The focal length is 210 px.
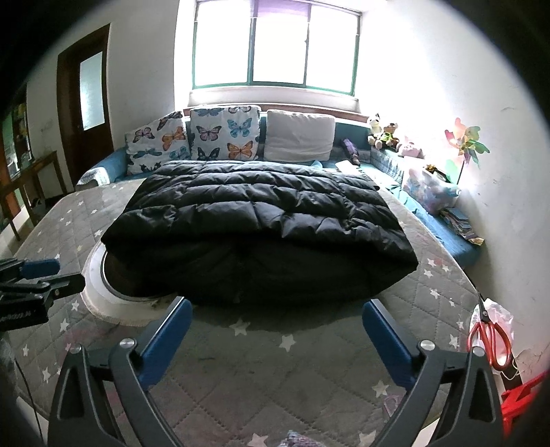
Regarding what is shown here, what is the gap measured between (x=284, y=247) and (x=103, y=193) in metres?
0.558

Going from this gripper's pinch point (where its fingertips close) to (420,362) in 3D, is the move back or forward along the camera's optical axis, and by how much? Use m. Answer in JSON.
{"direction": "back", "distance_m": 0.075}

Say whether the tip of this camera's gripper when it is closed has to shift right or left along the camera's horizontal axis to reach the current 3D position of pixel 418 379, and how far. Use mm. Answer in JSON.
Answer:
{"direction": "right", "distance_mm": 44}

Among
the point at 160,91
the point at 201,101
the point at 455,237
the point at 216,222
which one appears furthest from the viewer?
the point at 201,101

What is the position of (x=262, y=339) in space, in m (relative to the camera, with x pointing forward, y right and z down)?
(0.207, -0.016, 0.111)

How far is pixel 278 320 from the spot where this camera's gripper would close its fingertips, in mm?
114

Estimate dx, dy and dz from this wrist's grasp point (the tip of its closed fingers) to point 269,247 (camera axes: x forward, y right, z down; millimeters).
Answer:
(97, -9, -25)

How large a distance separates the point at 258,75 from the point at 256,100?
30.0 cm

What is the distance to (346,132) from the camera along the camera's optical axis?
1.503 meters

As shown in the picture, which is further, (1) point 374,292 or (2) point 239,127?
(2) point 239,127

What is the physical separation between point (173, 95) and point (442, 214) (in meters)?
2.114

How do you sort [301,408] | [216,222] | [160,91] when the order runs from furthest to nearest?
[160,91]
[216,222]
[301,408]

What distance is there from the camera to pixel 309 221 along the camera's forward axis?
9.60 inches

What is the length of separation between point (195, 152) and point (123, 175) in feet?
1.978

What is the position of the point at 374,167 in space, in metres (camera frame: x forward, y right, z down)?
(1.509, 0.788, -0.558)

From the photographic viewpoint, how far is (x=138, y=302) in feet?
0.735

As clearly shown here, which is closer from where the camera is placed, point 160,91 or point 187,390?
point 187,390

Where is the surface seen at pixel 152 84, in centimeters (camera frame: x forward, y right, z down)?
(115.8, -100.5, -123.3)

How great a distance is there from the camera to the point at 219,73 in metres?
1.595

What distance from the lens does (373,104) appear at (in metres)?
1.868

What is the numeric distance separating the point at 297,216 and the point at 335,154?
1533mm

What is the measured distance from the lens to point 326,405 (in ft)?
0.496

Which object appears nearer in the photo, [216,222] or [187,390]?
[187,390]

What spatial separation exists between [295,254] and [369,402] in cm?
18.1

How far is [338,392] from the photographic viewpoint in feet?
0.527

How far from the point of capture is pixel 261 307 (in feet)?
0.788

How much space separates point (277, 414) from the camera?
144 mm
